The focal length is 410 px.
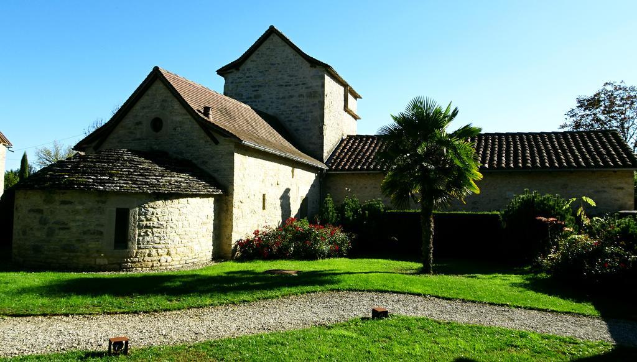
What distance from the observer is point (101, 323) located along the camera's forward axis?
7.11 metres

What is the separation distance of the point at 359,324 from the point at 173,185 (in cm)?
808

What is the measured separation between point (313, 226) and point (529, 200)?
774cm

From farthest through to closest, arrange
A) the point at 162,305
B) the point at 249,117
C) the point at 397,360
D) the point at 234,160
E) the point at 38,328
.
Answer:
the point at 249,117 → the point at 234,160 → the point at 162,305 → the point at 38,328 → the point at 397,360

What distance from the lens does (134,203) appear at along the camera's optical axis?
1209 centimetres

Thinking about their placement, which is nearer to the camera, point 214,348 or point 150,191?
point 214,348

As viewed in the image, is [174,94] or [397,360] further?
[174,94]

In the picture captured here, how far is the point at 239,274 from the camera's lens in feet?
37.4

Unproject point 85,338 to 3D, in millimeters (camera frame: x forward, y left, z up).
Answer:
(6363, 3585, -2417)

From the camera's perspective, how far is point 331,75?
2277 cm

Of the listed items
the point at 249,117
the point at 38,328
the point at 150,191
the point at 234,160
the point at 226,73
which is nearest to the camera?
the point at 38,328

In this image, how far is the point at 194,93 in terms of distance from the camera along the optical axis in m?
16.5

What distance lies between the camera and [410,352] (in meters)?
5.87

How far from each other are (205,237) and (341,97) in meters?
13.7

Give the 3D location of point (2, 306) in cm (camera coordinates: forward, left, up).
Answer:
(778, 595, -236)

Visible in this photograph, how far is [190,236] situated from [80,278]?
11.6 feet

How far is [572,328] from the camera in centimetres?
720

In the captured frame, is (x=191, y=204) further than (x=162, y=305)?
Yes

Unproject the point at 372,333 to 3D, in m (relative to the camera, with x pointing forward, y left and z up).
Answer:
(6.61, -0.87, -2.44)

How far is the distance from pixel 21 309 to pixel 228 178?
24.7 ft

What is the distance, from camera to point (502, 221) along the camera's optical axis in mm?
15125

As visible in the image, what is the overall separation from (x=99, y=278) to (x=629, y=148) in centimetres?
2101

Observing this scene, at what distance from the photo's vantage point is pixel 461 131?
12.5 meters
